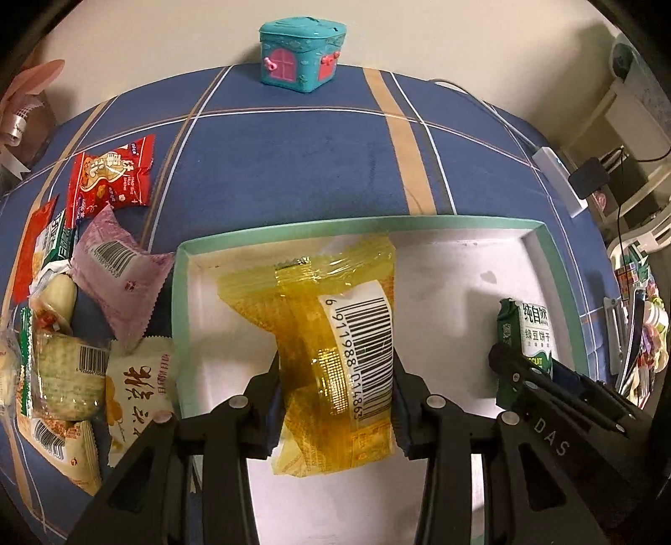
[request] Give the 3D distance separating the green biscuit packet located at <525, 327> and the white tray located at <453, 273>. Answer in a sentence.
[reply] From the green biscuit packet located at <525, 327> to the white tray located at <453, 273> it is 6.5 cm.
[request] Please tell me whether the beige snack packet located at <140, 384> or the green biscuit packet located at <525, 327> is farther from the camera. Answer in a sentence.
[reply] In this photo, of the beige snack packet located at <140, 384> and the green biscuit packet located at <525, 327>, the more distant one is the green biscuit packet.
